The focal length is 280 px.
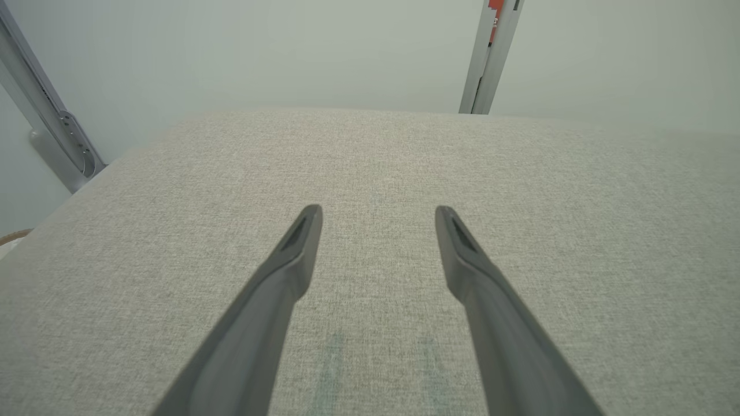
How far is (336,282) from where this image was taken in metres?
0.177

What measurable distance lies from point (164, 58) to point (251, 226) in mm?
628

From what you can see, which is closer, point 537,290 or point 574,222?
point 537,290

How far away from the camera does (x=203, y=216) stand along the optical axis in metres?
0.218

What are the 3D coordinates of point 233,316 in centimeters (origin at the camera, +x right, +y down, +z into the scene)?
(-3.1, 2.7, 6.2)

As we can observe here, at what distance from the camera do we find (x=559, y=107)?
67.7 cm

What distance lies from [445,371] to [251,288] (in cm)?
12.1

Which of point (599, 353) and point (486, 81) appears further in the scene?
point (486, 81)

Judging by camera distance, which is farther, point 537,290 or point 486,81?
point 486,81

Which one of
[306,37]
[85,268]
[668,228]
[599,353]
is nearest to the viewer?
[599,353]

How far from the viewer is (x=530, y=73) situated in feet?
2.067

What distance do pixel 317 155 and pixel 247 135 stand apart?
0.326 feet

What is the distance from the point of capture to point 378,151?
29.3 centimetres

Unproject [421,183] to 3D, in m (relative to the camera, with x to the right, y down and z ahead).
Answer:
(0.043, -0.011, 0.252)

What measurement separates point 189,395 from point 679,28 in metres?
0.946

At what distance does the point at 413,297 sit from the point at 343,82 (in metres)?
0.576

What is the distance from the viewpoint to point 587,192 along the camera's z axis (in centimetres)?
24.9

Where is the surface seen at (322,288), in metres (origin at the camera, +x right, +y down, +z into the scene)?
(-0.032, 0.057, 0.174)

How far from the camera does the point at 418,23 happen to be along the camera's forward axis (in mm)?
568

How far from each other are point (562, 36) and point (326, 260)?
0.696 metres

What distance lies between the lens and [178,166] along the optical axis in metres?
0.273

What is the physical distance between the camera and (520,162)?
0.282 meters

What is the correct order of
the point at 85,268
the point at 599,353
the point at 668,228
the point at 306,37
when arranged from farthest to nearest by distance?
the point at 306,37, the point at 668,228, the point at 85,268, the point at 599,353
